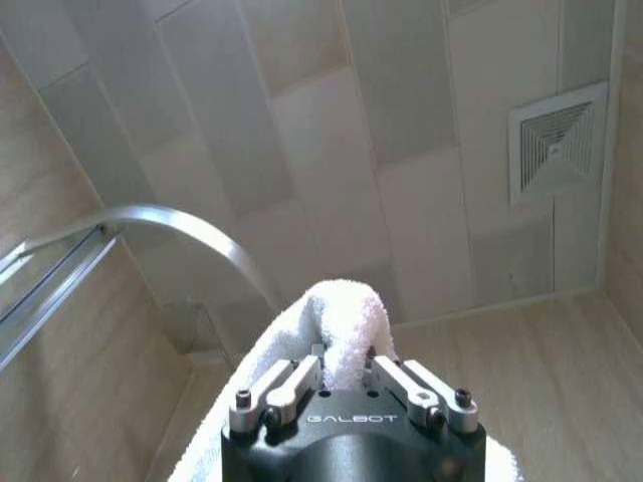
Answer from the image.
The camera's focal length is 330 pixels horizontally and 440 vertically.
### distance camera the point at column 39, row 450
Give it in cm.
112.7 cm

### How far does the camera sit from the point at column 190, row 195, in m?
1.418 m

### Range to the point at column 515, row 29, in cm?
100.5 cm

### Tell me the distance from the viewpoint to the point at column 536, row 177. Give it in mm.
1183 mm

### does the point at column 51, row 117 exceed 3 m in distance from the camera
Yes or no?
No

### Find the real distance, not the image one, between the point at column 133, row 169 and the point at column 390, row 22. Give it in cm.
113.5 cm

